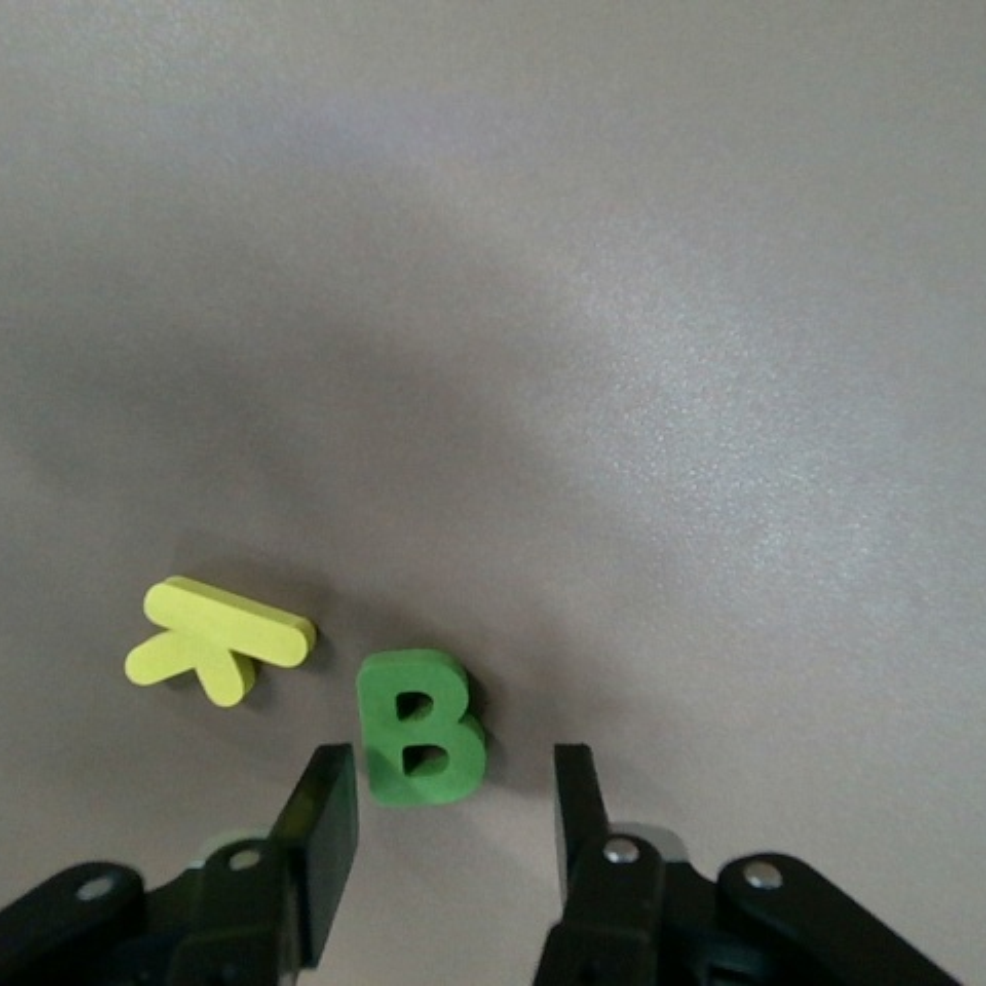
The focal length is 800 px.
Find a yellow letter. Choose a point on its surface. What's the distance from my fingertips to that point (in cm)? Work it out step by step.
Where the fingertips would meet: at (453, 785), depth ≈ 16.4 cm
Yellow letter: at (218, 639), depth ≈ 15.7 cm
Ahead = object depth - fingertip depth = 15.7 - 16.4 = -0.7 cm
Right of the fingertips ≈ -4.6 cm
Down from the fingertips ≈ -3.1 cm
Distance = √(ahead² + right² + down²) = √((-0.7)² + (-4.6)² + (-3.1)²) = 5.6 cm
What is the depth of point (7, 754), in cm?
16.8
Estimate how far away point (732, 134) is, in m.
0.151
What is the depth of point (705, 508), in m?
0.161
